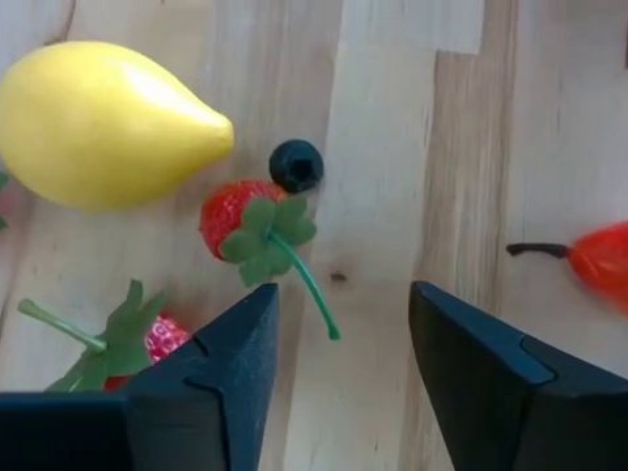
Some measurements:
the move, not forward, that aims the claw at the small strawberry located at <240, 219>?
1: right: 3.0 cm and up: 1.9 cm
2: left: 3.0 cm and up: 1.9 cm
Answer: 2
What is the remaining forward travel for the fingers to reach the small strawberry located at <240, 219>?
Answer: 1.4 cm
